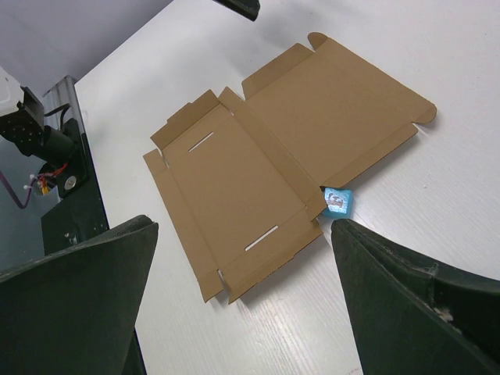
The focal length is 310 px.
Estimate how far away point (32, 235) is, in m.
0.560
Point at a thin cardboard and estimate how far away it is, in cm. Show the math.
Pixel: (235, 187)
Edge pixels: (175, 228), (284, 148)
Span in the image = √((284 - 175)² + (228 - 148)²) = 135 px
Actual span ≈ 18.7 cm
Distance = focal length · actual span / span in the image = 310 · 18.7 / 135 = 42.9 cm
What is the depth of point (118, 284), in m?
0.107
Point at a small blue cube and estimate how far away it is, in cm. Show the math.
Pixel: (337, 198)
Edge pixels: (326, 202), (352, 205)
Span in the image = √((352 - 326)² + (205 - 202)²) = 26 px
Actual span ≈ 2.7 cm
Distance = focal length · actual span / span in the image = 310 · 2.7 / 26 = 32.2 cm
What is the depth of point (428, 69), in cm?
37.3
